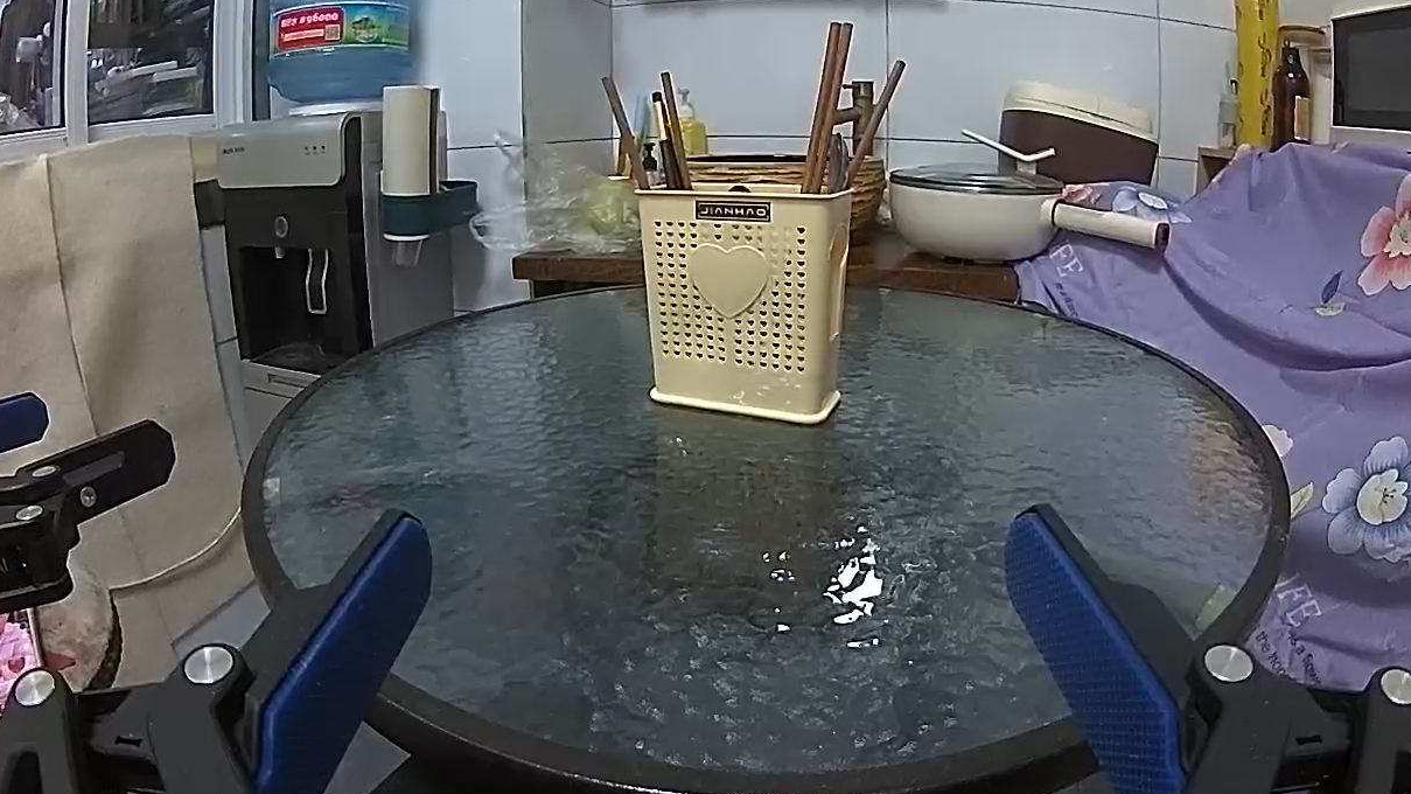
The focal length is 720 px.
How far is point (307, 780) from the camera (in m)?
0.06
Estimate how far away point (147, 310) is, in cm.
88.9
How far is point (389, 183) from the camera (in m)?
1.00
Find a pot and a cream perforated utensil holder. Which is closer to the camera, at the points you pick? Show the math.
Pot: pixel (948, 210), depth ~ 99.1 cm
Cream perforated utensil holder: pixel (747, 269), depth ~ 47.2 cm
Comparison: 47.2 < 99.1
Answer: cream perforated utensil holder
